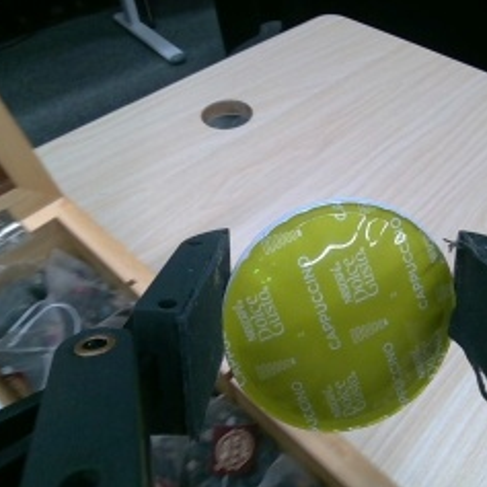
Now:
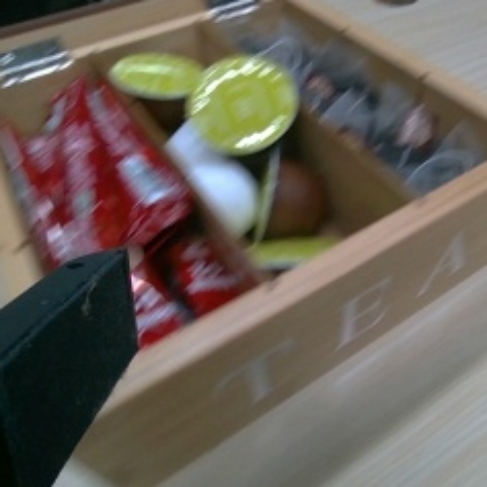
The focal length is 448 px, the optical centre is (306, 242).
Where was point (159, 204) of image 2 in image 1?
out of view
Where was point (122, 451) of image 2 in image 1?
out of view
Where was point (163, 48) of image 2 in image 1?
out of view
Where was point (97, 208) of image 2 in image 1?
out of view
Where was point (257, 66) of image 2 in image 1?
out of view
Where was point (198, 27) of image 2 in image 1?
out of view
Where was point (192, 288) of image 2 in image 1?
out of view
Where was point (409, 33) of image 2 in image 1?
[246, 171]
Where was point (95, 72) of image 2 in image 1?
out of view
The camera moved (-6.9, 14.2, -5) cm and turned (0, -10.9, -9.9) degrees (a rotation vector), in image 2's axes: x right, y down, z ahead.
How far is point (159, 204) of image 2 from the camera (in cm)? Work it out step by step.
Same point in image 1: out of view, so can't triangulate
Depth by eye ≈ 18.8 cm
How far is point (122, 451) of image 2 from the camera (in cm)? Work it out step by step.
Same point in image 1: out of view, so can't triangulate
Depth by eye ≈ 14.7 cm
